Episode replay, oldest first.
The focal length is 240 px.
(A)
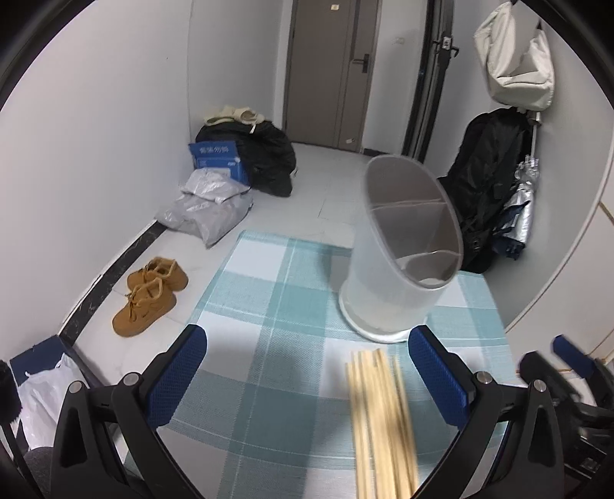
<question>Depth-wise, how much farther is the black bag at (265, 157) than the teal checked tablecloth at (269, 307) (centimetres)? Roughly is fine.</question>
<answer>88 centimetres.</answer>
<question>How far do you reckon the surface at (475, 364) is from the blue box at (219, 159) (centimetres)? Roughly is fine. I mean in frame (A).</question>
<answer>130 centimetres.</answer>
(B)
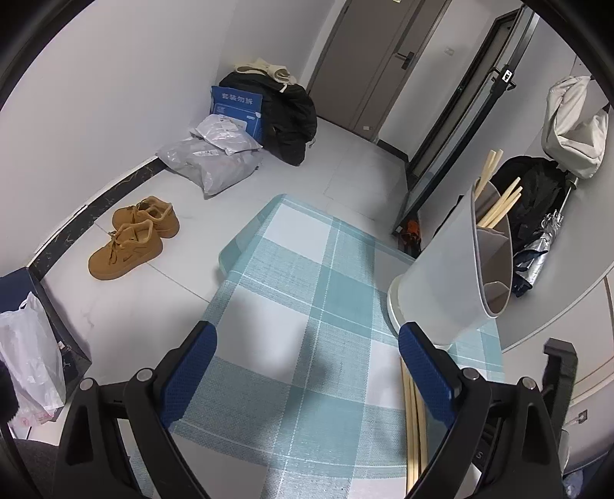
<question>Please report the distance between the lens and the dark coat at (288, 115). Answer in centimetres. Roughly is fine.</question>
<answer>102 centimetres.</answer>
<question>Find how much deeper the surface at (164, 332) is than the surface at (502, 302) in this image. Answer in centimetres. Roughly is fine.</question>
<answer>34 centimetres.</answer>
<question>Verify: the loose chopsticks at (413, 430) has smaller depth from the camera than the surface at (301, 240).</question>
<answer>Yes.</answer>
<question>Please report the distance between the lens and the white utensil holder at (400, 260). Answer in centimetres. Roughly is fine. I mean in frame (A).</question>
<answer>20 centimetres.</answer>
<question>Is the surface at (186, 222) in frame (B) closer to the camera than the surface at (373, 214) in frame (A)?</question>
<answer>No.</answer>
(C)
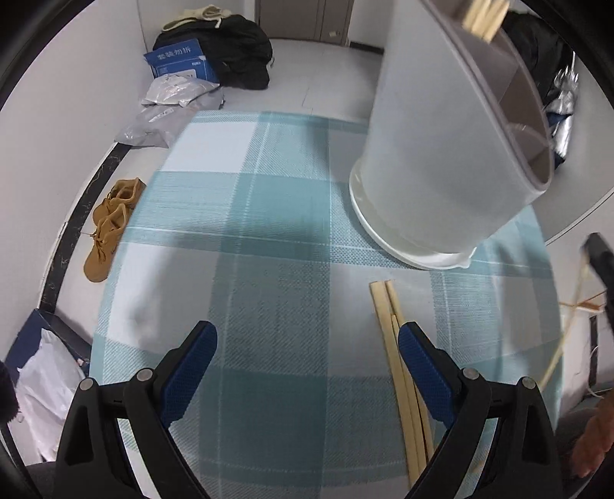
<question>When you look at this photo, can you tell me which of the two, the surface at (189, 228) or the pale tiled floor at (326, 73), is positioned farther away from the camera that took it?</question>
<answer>The pale tiled floor at (326, 73).</answer>
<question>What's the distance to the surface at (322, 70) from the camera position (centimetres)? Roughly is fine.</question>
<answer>114 centimetres.</answer>
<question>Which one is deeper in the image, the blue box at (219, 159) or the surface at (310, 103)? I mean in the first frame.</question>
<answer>The surface at (310, 103).</answer>
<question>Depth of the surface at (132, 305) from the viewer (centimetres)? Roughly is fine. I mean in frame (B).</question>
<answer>52 centimetres.</answer>
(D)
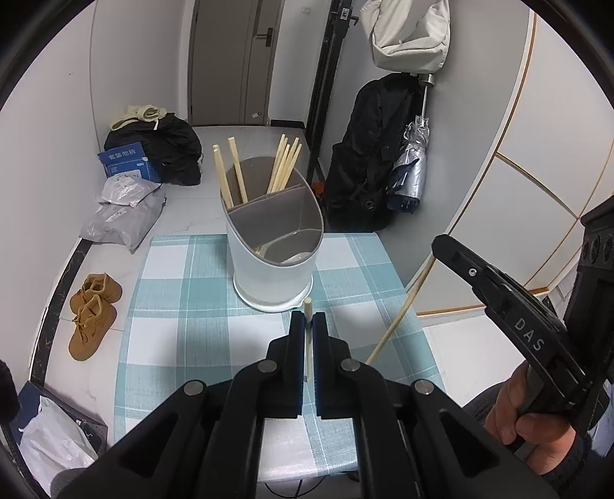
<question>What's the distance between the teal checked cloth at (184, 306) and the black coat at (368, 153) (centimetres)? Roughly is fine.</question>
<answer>47 centimetres.</answer>
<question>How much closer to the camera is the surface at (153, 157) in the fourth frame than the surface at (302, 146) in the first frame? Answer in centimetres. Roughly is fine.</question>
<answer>129 centimetres.</answer>
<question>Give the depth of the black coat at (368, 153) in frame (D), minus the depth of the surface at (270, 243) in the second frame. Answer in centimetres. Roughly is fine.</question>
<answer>21 centimetres.</answer>
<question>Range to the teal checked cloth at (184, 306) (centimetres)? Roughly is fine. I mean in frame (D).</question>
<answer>30 centimetres.</answer>
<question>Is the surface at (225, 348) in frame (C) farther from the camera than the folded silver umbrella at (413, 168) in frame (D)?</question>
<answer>No.</answer>
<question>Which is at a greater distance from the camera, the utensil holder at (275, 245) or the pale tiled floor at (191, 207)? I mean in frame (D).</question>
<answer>The pale tiled floor.</answer>
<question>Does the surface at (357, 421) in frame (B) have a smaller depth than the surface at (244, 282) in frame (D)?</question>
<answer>Yes.</answer>
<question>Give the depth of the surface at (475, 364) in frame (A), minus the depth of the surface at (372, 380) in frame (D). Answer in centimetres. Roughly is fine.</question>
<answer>16 centimetres.</answer>
